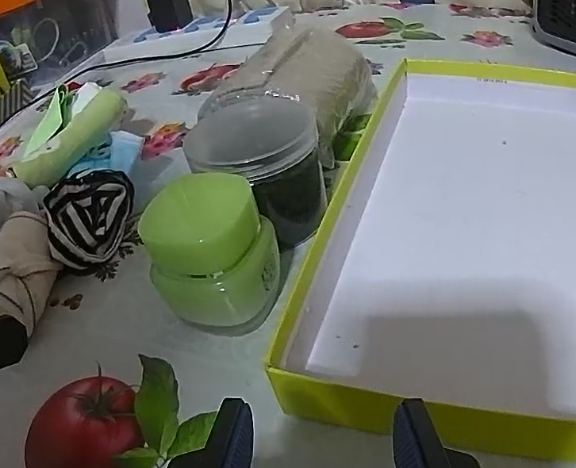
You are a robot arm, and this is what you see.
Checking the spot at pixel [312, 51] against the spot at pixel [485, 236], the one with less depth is the spot at pixel [485, 236].
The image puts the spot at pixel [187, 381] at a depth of 0.21 metres.
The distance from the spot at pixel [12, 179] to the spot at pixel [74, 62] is 0.50 metres.
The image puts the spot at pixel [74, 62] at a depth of 0.71 metres.
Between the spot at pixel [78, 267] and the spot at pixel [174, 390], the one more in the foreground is the spot at pixel [174, 390].
